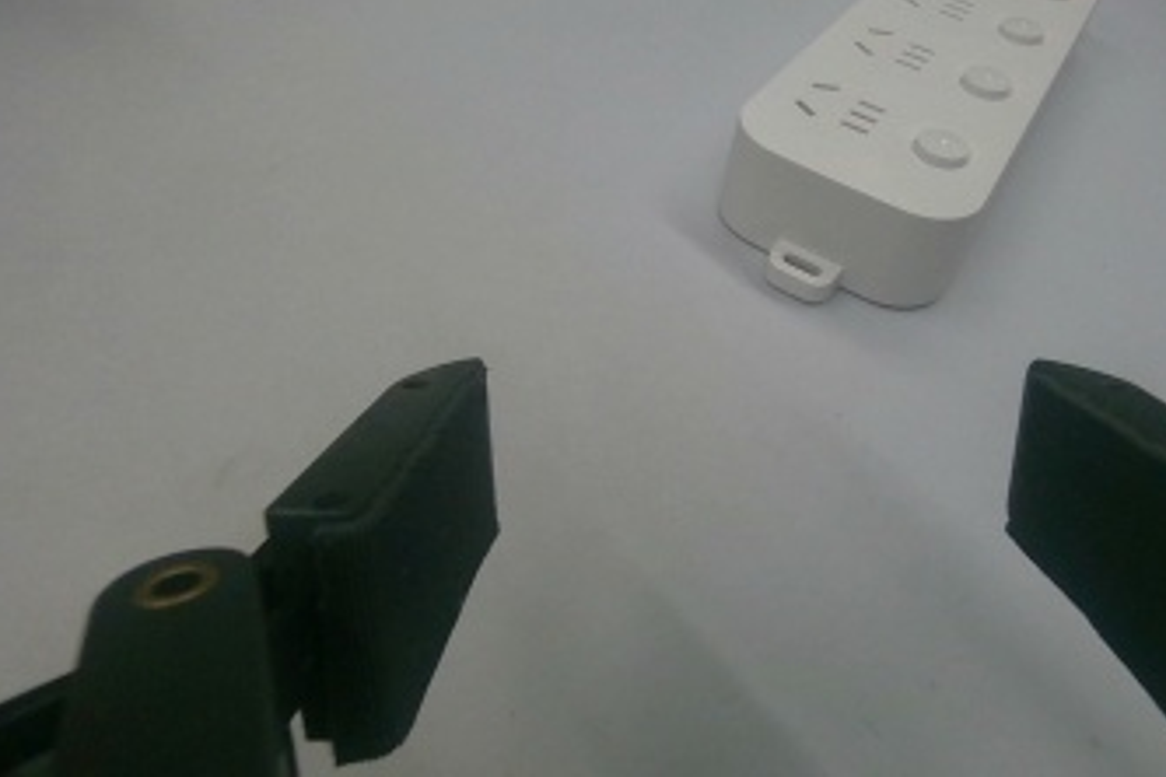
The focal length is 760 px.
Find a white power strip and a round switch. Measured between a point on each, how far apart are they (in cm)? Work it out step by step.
White power strip: at (887, 120), depth ≈ 20.2 cm
Round switch: at (940, 145), depth ≈ 19.5 cm
Difference across the image ≈ 1.4 cm
Depth difference = 20.2 - 19.5 = 0.7 cm
Total distance = √(difference across the image² + depth difference²) = √(1.4² + 0.7²) = 1.6 cm
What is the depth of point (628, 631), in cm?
14.0
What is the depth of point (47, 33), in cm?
24.0
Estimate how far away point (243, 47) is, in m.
0.247
